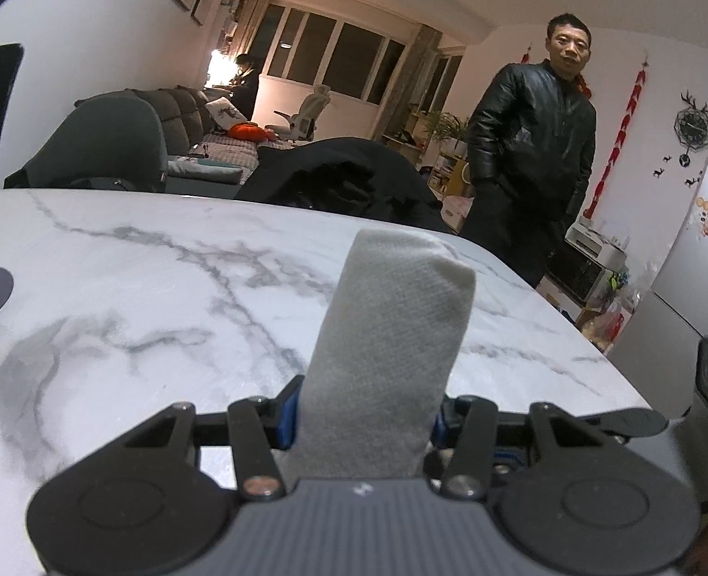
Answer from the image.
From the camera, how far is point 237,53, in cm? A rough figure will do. 347 centimeters.
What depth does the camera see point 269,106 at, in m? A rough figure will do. 3.86 meters.
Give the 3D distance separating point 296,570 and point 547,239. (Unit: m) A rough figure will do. 1.44 meters.
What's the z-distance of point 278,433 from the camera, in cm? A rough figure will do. 9 centimeters.
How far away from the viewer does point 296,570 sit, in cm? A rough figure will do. 4 centimeters.
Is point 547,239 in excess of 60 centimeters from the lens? Yes.
